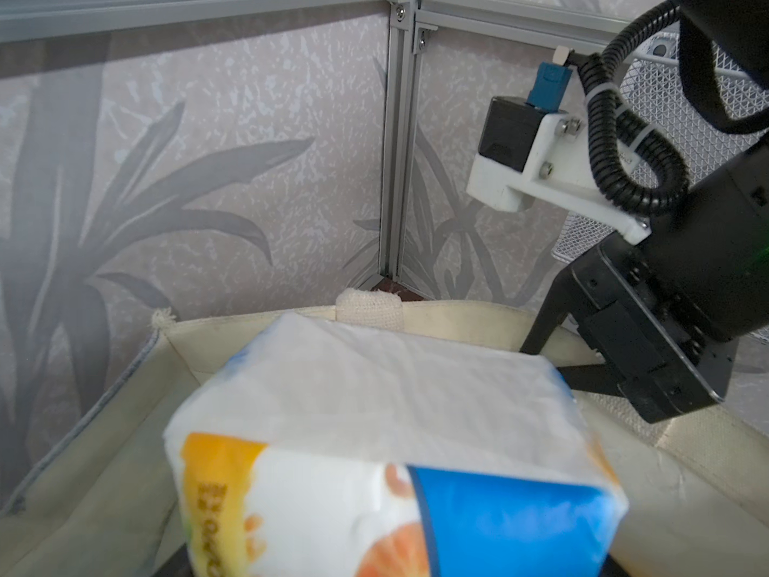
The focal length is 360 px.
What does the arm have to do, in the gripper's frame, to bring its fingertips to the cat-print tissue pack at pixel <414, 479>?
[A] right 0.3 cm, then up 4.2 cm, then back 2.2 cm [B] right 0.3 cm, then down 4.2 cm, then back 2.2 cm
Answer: [A] right 0.3 cm, then up 4.2 cm, then back 2.2 cm
